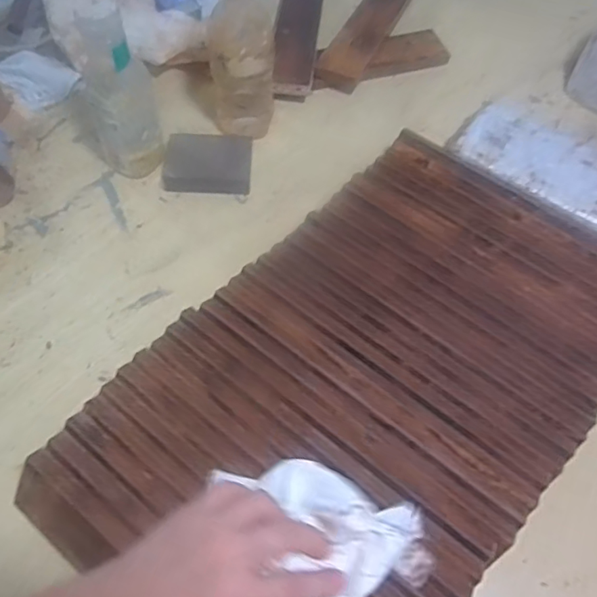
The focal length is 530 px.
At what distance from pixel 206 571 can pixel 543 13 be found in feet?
2.939

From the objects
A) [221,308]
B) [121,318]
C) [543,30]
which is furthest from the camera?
[543,30]

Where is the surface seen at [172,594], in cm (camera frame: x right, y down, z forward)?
(-7.6, 17.7, 33.1)

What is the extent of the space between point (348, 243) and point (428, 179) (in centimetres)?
12.5

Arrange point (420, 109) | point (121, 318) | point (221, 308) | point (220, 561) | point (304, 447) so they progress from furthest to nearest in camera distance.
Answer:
point (420, 109), point (121, 318), point (221, 308), point (304, 447), point (220, 561)

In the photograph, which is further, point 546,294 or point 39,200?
point 39,200

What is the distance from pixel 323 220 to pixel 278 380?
0.174 metres

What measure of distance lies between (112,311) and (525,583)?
443 mm

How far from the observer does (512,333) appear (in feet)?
1.629

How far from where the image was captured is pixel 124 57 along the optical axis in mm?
496

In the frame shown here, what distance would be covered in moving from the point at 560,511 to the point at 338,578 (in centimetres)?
23.2

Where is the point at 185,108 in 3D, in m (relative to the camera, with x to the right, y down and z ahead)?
(-0.146, -0.245, 0.668)

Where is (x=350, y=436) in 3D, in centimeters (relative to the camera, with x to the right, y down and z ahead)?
(4.2, 11.1, 44.6)

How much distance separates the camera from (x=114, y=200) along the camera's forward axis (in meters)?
0.601

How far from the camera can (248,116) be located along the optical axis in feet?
2.069

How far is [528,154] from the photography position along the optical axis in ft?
1.938

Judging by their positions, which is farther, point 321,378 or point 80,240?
point 80,240

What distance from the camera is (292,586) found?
37.2 centimetres

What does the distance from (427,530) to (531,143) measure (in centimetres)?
42.5

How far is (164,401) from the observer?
1.472 ft

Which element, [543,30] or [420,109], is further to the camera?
[543,30]

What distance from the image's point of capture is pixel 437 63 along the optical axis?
2.403ft

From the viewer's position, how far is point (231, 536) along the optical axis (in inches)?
13.80
